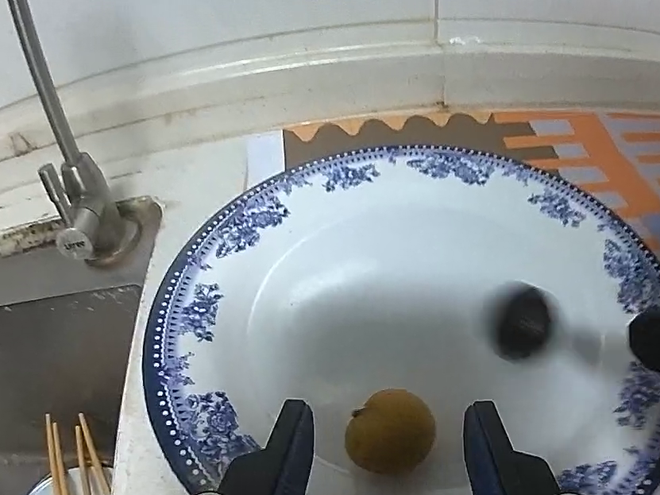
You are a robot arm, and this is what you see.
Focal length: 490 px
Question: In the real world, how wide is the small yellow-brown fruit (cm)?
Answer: 2.8

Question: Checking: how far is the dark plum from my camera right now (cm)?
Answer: 19.1

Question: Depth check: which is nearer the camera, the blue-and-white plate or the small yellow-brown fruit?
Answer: small yellow-brown fruit

